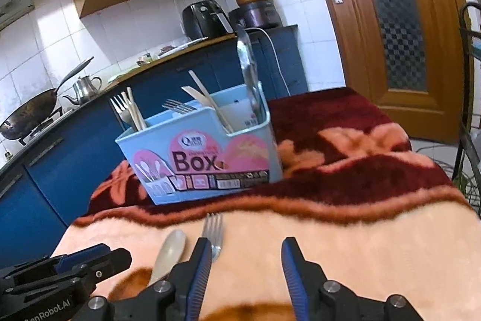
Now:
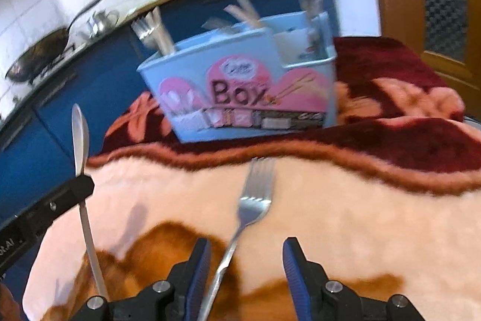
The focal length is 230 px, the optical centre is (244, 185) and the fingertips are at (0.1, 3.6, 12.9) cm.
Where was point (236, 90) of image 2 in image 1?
[192, 159]
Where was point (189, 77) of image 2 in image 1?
[155, 150]
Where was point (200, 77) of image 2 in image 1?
[163, 149]
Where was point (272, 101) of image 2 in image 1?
[221, 165]
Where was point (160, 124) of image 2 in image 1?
[138, 189]
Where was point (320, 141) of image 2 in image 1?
[263, 195]
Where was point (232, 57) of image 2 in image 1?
[186, 132]
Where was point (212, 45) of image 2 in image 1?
[170, 122]
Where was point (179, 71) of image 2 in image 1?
[147, 144]
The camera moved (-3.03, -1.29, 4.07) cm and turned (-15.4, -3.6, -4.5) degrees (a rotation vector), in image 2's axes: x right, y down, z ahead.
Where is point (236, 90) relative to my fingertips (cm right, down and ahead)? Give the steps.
In image 1: (192, 159)
Lens distortion: small
Corrected for the turn = (192, 159) rotated by (15.4, 3.6, 4.5) degrees = (209, 90)
Parallax in x = 209 − 236 = -27 px
Pixels from centre = 209 − 244 = -35 px
Depth = (focal length × move right − pixels from centre × move ahead) ÷ parallax = (230 × (-3.03) − (-35) × 4.07) ÷ (-27) = (-696.9 − (-142.45)) ÷ (-27) = -554.45 ÷ (-27) = 20.5 cm
Right of the camera ≈ -0.8 cm
Down from the camera ≈ -9.0 cm
Offset = (right, down, depth) − fingertips = (-0.8, -9.0, 20.5) − (0.1, 3.6, 12.9) = (-0.9, -12.6, 7.6) cm
If I closed now, would that point be between the fingertips? no
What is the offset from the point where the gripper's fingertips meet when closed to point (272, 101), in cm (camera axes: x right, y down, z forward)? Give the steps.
In image 1: (221, 165)
Lens distortion: small
Corrected for the turn = (221, 165) rotated by (15.4, 3.6, 4.5) degrees = (239, 99)
Parallax in x = 239 − 272 = -33 px
Pixels from centre = 239 − 244 = -5 px
Depth = (focal length × move right − pixels from centre × move ahead) ÷ parallax = (230 × (-3.03) − (-5) × 4.07) ÷ (-33) = (-696.9 − (-20.35)) ÷ (-33) = -676.55 ÷ (-33) = 20.5 cm
Right of the camera ≈ 2.5 cm
Down from the camera ≈ -7.9 cm
Offset = (right, down, depth) − fingertips = (2.5, -7.9, 20.5) − (0.1, 3.6, 12.9) = (2.4, -11.5, 7.6) cm
If I closed now, would that point be between the fingertips? no
